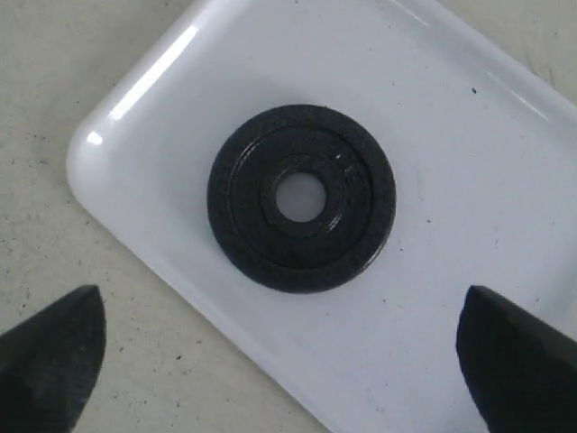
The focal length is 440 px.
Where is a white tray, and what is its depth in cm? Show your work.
Pixel: (475, 135)
Edge pixels: (229, 337), (491, 45)
Size in the image = √((491 - 229)² + (337 - 45)²) = 392 px
Actual size ≈ 20.4 cm
Depth = focal length · actual size / size in the image = 440 · 20.4 / 392 = 22.9 cm
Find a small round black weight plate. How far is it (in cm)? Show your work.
Pixel: (291, 256)
Edge pixels: (207, 198), (395, 198)
Size in the image = 395 - 207 = 188 px
Actual size ≈ 9.3 cm
Depth = focal length · actual size / size in the image = 440 · 9.3 / 188 = 21.8 cm
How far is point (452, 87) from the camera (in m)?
0.24
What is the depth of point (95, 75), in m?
0.24
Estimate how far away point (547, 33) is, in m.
0.24
